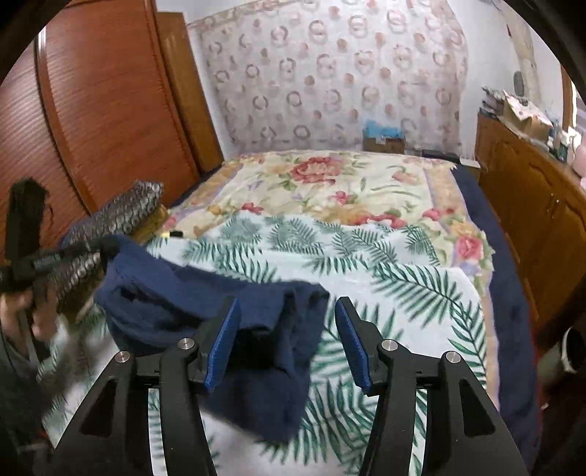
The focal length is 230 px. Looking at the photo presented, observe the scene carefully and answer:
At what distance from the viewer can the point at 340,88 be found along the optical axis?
1.48 meters

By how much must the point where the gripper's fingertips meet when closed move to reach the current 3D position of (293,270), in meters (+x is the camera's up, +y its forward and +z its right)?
(0.003, 0.147, 0.008)

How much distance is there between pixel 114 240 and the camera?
205 millimetres

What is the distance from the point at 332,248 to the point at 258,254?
0.36 metres

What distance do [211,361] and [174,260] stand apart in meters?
0.32

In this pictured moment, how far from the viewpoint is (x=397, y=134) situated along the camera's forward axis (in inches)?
57.20

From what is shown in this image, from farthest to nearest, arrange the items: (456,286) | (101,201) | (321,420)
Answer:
1. (101,201)
2. (456,286)
3. (321,420)

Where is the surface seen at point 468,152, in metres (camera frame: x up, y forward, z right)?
(0.776, 1.347, 1.563)

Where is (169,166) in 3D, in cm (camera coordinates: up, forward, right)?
(42.6, 108.7, -64.5)

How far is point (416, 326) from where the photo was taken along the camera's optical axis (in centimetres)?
18.7

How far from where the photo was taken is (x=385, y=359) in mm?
65

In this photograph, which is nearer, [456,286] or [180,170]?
[456,286]

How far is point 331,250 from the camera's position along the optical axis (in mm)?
621

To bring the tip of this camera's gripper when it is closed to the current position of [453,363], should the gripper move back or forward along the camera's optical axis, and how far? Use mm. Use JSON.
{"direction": "back", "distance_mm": 74}

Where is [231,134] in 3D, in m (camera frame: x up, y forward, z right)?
(1.097, 2.064, -0.555)

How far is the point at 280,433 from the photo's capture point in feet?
0.44

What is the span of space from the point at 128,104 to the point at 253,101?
128.1 cm

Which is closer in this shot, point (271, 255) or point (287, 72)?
point (271, 255)

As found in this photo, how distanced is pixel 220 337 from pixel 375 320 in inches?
6.89

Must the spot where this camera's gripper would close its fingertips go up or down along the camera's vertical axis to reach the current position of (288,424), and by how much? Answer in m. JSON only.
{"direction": "down", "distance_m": 0.109}

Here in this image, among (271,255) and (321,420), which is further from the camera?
(271,255)

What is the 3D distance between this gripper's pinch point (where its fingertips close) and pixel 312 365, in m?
0.10

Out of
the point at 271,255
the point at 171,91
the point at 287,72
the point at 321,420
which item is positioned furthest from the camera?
the point at 287,72

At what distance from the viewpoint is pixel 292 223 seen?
739mm

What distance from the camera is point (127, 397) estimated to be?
43 mm

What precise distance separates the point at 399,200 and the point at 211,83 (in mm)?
2014

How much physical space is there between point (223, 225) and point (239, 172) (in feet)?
1.66
